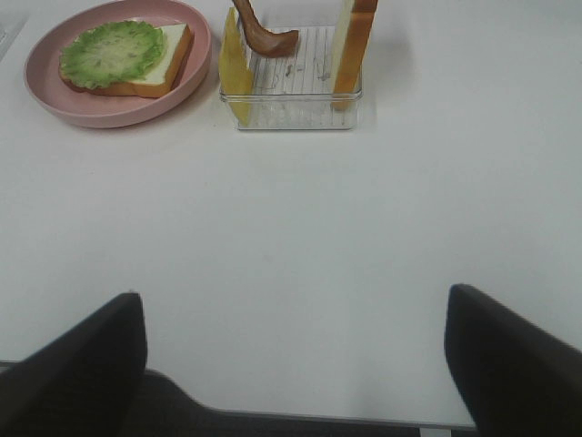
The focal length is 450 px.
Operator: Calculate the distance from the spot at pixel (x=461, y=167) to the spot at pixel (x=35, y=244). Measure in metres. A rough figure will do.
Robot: 0.38 m
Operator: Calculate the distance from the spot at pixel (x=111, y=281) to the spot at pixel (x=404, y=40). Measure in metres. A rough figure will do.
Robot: 0.39 m
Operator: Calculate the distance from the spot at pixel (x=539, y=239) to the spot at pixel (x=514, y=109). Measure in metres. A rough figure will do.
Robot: 0.15 m
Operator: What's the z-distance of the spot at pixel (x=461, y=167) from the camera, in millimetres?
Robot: 407 mm
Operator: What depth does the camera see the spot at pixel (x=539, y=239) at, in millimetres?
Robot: 360 mm
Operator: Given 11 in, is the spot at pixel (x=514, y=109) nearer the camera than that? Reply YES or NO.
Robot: NO
